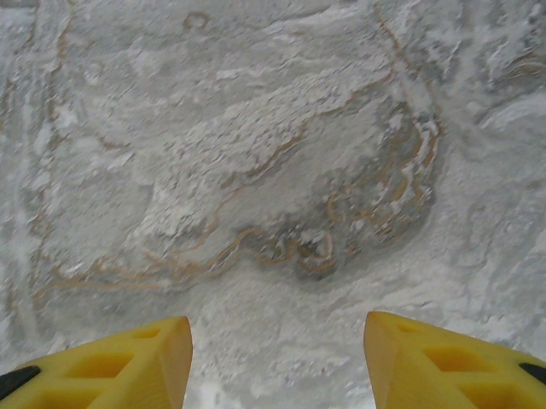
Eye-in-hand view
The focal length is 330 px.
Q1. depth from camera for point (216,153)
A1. 17.0 centimetres

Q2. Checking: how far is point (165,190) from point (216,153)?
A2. 3.2 centimetres

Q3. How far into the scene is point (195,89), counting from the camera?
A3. 17.6 centimetres

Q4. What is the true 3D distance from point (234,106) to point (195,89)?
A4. 2.3 centimetres

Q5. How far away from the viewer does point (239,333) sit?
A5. 15.8 centimetres

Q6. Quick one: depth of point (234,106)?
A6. 17.4 centimetres

